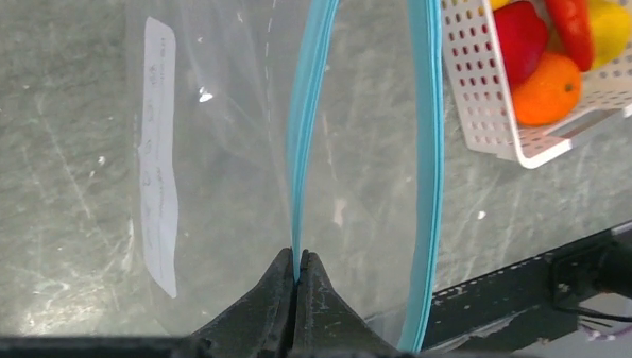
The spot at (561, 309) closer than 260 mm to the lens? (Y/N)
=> N
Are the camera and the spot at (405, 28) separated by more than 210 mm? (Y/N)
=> Y
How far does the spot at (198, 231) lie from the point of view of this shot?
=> 397 mm
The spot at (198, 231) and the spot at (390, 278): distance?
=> 207 mm
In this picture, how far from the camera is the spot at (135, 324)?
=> 386 mm
